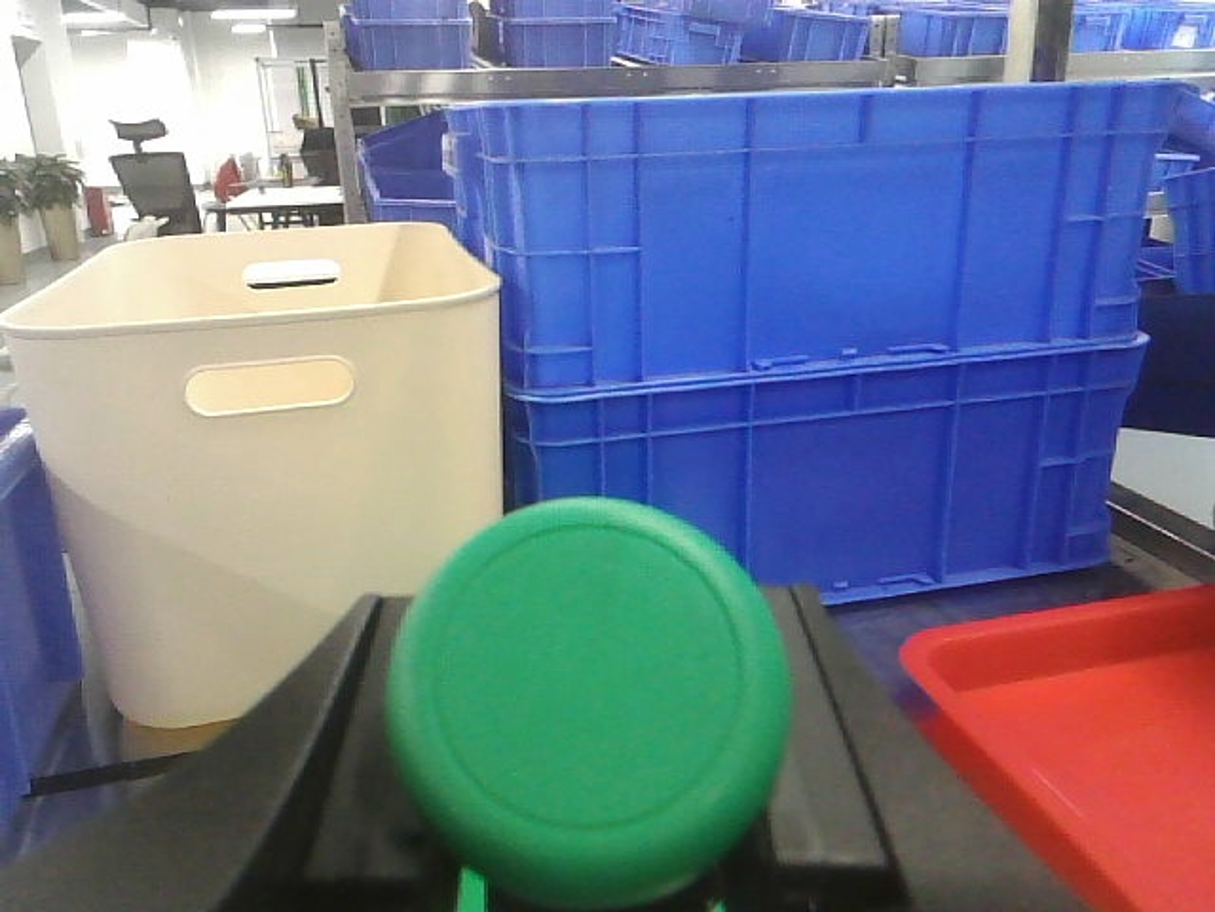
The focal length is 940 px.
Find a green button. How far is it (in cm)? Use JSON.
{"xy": [591, 694], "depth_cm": 7.8}
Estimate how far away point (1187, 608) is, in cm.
54.9
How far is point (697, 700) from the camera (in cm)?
7.8
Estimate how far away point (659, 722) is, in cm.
7.7
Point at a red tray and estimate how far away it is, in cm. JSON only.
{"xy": [1090, 732], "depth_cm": 48.8}
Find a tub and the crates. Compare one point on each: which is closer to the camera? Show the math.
Tub: pixel (245, 513), depth ≈ 47.9 cm
Crates: pixel (817, 323), depth ≈ 56.0 cm
Comparison: 47.9 < 56.0
Closer to the camera: tub
